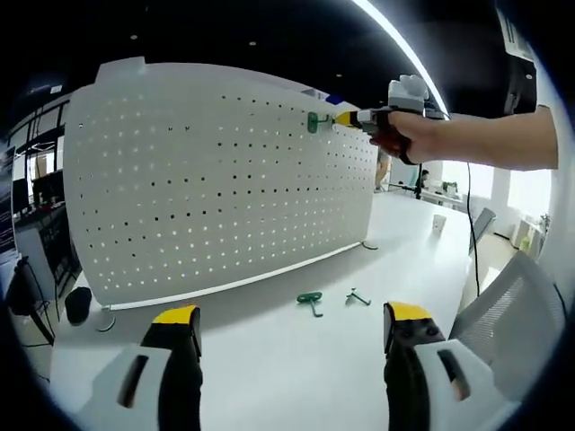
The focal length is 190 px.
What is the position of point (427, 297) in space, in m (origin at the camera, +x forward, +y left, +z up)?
(0.301, -0.291, -0.167)

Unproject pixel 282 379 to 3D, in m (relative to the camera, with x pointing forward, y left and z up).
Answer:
(0.168, 0.009, -0.193)

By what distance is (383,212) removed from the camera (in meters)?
1.012

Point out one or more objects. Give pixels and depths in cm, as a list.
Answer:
- white pegboard (216, 180): 27.2 cm
- green hook (314, 121): 34.4 cm
- white table (287, 359): 19.9 cm

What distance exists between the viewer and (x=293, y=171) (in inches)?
13.81

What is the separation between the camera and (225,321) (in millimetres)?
254

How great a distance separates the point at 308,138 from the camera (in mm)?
348

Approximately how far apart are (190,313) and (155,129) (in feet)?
0.805

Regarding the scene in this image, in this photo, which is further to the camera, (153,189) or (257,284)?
(257,284)

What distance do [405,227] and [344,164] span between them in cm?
53.4

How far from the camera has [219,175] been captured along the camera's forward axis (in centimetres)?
27.3

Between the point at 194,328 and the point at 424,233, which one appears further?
the point at 424,233

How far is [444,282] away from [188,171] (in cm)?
59.2

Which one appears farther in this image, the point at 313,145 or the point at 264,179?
the point at 313,145

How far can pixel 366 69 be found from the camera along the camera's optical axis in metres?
2.328

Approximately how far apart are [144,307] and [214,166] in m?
0.278

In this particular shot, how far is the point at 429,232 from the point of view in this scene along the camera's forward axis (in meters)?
0.699

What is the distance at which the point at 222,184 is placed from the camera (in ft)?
0.916
